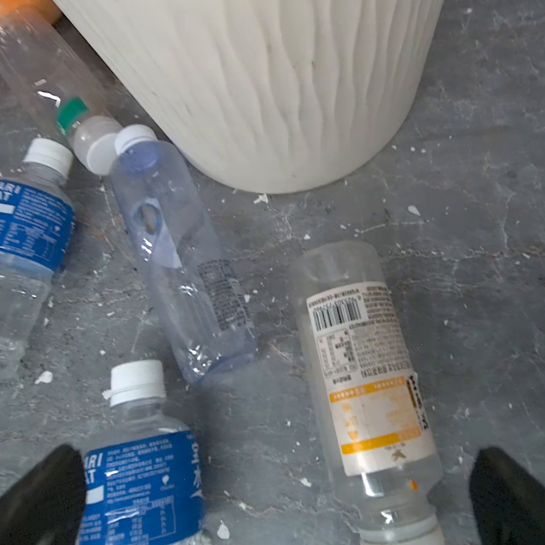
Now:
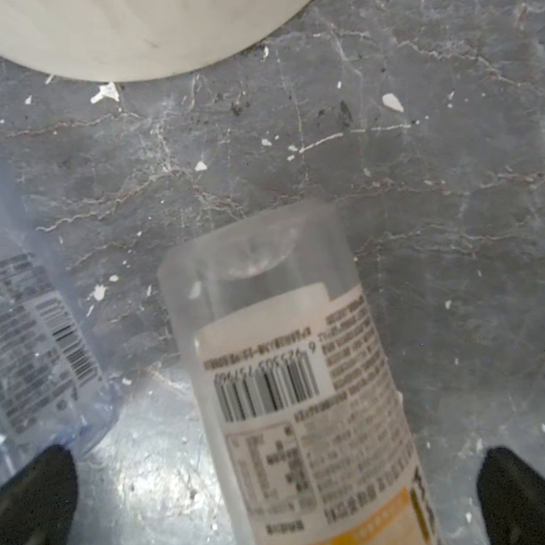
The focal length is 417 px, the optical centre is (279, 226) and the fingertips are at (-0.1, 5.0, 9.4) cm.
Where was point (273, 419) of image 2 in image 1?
[339, 327]
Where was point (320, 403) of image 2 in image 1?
[361, 322]
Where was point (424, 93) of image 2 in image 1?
[431, 206]
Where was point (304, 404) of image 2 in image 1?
[354, 322]
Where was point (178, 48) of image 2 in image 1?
[303, 178]
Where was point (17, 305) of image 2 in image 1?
[225, 278]
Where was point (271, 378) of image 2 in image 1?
[339, 308]
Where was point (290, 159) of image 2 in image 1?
[355, 236]
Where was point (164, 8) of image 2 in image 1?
[303, 159]
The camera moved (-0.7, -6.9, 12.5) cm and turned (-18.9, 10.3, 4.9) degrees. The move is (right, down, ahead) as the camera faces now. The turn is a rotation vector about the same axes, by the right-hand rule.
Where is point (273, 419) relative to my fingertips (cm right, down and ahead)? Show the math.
Same point in image 1: (339, 327)
Lens distortion: small
With the camera's turn undone = (339, 327) rotated by (18.9, -10.3, -4.9) degrees = (265, 185)
Parallax in y = 185 - 419 = -234 px
Pixels from centre = 185 - 226 = -41 px
Depth = (focal length * move down - pixels from centre * move ahead) / parallax = (417 * (-6.9) - (-41) * 12.5) / (-234) = (-2877.3 - (-512.5)) / (-234) = -2364.8 / (-234) = 10.1 cm
Right of the camera: about -0.2 cm
Down from the camera: about 4.4 cm
From the fingertips = (right, down, depth) - fingertips = (-0.2, 4.4, 10.1) - (-0.1, 5.0, 9.4) = (-0.1, -0.6, 0.7) cm
Would closing now pinch that exact spot? maybe
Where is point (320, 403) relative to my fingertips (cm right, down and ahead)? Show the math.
Same point in image 1: (361, 322)
Lens distortion: small
With the camera's turn undone = (361, 322) rotated by (18.9, -10.3, -4.9) degrees = (285, 178)
Parallax in y = 178 - 403 = -225 px
Pixels from centre = 178 - 226 = -48 px
Depth = (focal length * move down - pixels from centre * move ahead) / parallax = (417 * (-6.9) - (-48) * 12.5) / (-225) = (-2877.3 - (-600)) / (-225) = -2277.3 / (-225) = 10.1 cm
Right of the camera: about 1.0 cm
Down from the camera: about 4.0 cm
From the fingertips = (right, down, depth) - fingertips = (1.0, 4.0, 10.1) - (-0.1, 5.0, 9.4) = (1.1, -1.0, 0.7) cm
Would closing now pinch that exact spot? maybe
